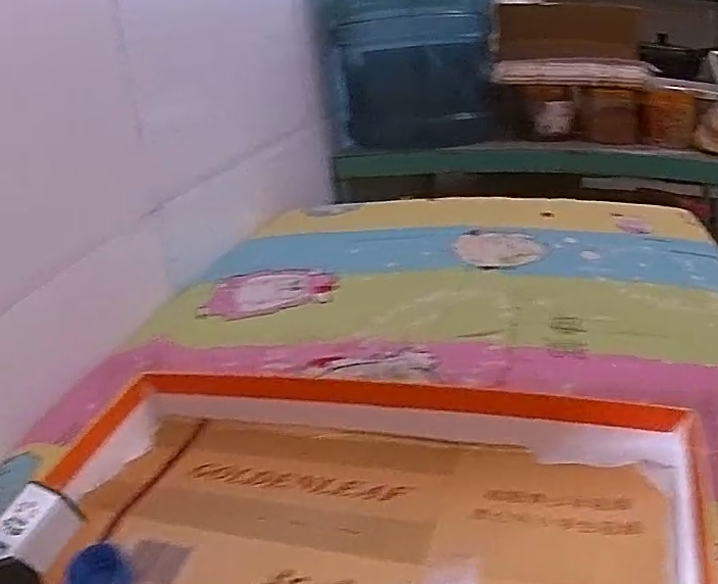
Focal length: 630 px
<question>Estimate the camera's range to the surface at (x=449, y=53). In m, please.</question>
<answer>0.994</answer>
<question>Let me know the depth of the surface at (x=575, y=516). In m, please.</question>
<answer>0.245</answer>
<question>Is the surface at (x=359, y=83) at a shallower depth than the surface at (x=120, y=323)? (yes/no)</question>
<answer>no</answer>
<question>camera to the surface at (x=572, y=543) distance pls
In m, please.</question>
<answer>0.230</answer>
